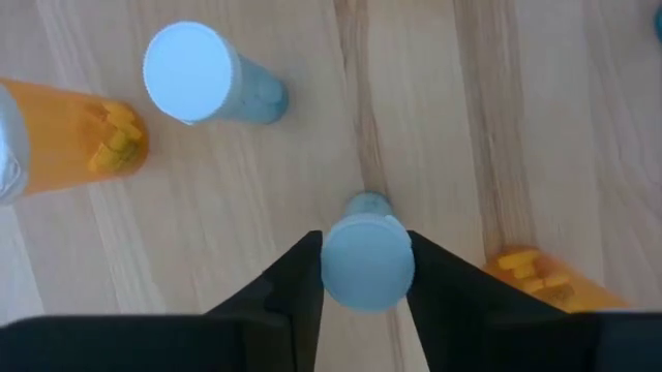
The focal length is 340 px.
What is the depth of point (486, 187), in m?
0.142
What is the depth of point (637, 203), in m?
0.134
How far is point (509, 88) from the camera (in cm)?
13.5
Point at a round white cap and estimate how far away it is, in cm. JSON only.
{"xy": [366, 249], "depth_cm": 9.0}
